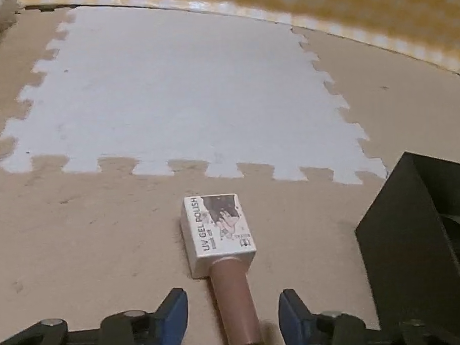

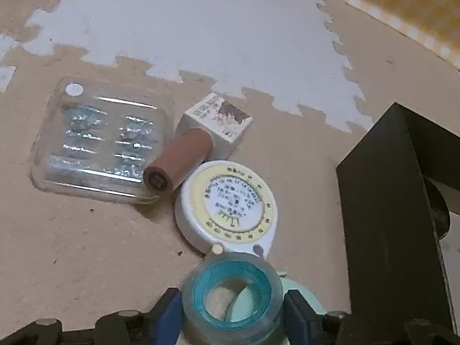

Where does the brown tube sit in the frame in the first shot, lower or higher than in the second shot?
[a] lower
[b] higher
[a]

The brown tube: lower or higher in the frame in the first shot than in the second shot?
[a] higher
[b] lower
[b]

